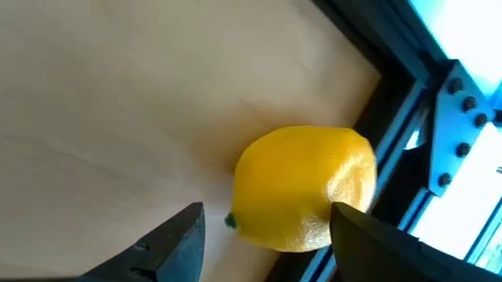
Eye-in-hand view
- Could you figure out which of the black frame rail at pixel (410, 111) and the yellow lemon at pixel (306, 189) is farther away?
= black frame rail
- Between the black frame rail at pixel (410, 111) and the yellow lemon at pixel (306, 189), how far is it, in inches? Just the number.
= 3.4
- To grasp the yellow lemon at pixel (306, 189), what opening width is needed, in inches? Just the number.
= 2.3
